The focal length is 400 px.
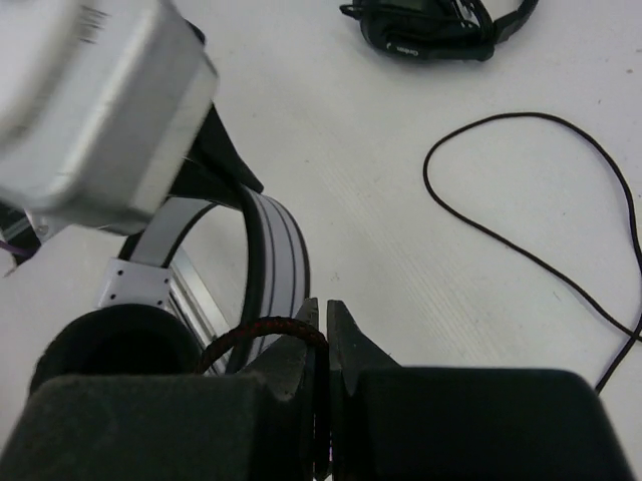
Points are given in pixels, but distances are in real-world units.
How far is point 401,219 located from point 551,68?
232 mm

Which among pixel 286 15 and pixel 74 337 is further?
pixel 286 15

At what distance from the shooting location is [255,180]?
8.34 inches

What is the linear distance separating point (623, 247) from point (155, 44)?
0.433 m

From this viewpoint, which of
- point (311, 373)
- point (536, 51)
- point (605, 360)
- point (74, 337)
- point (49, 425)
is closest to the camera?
point (49, 425)

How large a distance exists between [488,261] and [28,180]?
378mm

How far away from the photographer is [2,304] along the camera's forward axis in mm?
426

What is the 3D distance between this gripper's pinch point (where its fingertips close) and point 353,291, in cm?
24.1

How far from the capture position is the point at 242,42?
47.0cm

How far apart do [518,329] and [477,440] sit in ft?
1.229

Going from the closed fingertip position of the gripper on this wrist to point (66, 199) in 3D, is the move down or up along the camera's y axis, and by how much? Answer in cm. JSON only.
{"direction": "up", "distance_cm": 3.0}

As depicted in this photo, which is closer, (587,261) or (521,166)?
(587,261)

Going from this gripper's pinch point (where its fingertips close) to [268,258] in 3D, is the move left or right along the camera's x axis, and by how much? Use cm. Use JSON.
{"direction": "left", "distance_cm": 2.2}

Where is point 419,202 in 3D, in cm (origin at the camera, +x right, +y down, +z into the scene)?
(9.5, -4.1, 39.9)

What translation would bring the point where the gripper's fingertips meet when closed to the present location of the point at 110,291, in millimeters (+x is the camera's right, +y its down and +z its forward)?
(-131, 6, 94)

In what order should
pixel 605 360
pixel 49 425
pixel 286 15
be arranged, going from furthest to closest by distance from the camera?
pixel 286 15 > pixel 605 360 > pixel 49 425

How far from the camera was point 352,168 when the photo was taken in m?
0.417

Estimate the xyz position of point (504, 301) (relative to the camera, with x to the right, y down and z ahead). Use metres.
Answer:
(0.167, 0.054, 0.368)

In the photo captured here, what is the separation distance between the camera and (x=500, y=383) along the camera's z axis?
34 mm

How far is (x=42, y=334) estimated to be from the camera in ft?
1.352

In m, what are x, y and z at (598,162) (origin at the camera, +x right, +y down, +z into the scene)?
(0.271, -0.080, 0.387)

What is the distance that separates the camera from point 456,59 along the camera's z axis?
1.338ft

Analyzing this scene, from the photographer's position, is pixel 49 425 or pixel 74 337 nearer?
pixel 49 425

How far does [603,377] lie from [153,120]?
41.3cm

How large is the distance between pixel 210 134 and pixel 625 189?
1.300 ft

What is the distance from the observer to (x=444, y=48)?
0.397m

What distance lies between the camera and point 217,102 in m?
0.455
